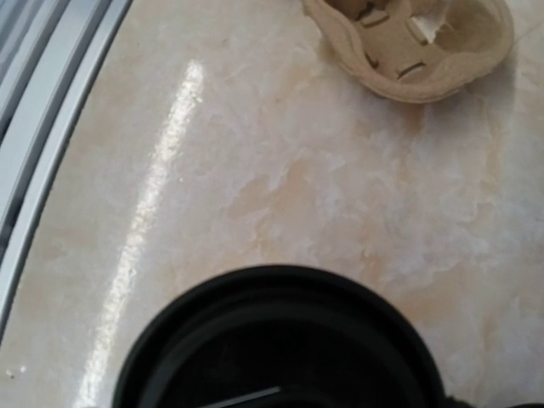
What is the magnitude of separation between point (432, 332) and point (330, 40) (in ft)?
0.511

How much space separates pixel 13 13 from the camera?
0.251 meters

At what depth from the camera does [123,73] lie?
0.243 m

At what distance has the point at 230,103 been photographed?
0.782 feet

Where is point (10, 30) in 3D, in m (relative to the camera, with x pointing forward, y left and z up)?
(0.248, 0.169, 0.114)

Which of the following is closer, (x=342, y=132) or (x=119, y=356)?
(x=119, y=356)

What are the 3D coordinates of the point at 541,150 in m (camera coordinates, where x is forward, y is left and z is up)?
(0.233, -0.164, 0.032)

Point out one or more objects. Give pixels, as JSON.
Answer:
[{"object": "black lid", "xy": [280, 339]}]

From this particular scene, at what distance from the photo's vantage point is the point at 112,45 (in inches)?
9.71

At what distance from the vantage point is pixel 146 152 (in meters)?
0.233

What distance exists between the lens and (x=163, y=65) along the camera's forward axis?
0.800 feet

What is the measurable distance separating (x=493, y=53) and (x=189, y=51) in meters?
0.168

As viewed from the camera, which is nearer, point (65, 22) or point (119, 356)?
point (119, 356)

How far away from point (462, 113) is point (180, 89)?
164 mm

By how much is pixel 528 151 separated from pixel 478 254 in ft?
0.235

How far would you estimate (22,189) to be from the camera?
22.8cm

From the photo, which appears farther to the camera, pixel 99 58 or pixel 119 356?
pixel 99 58

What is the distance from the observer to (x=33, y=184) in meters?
0.229
